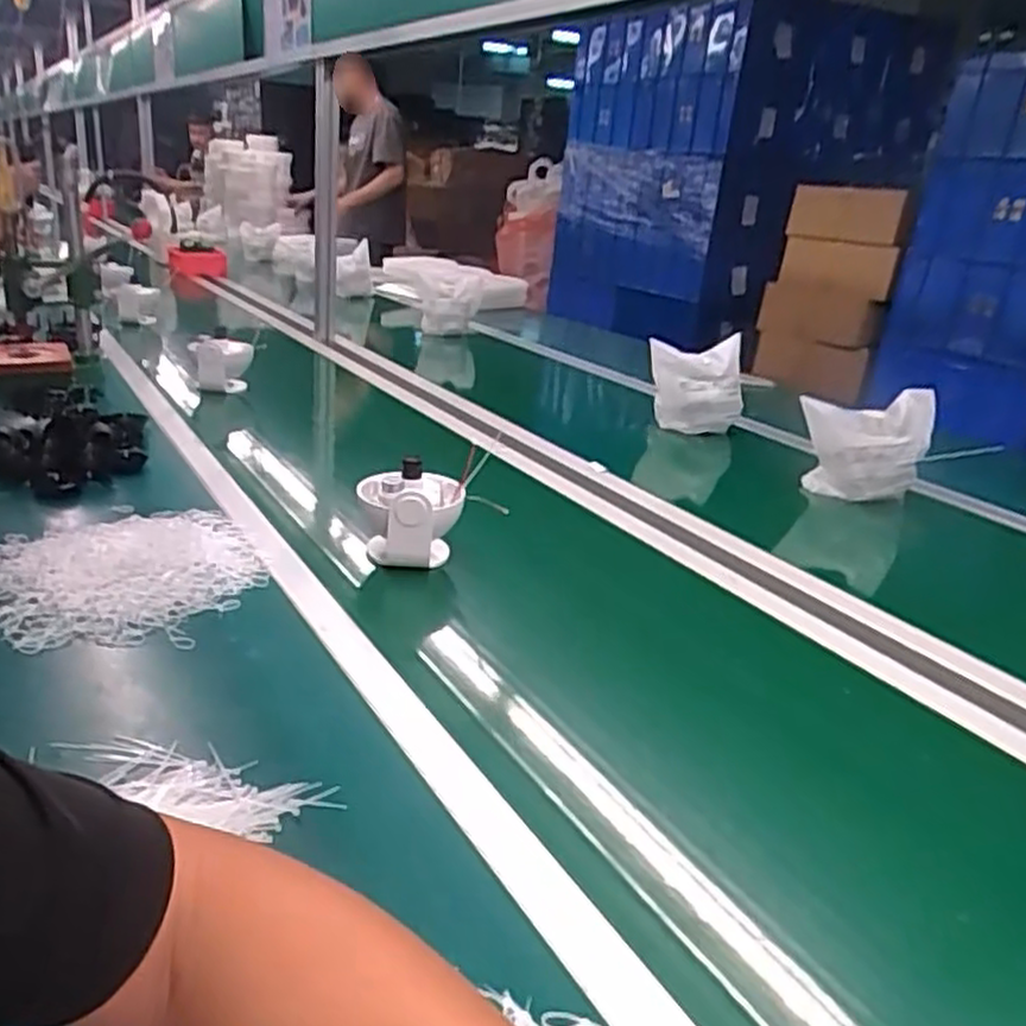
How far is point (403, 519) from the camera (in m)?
0.894
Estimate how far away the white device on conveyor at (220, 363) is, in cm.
155.6
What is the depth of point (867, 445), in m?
1.167
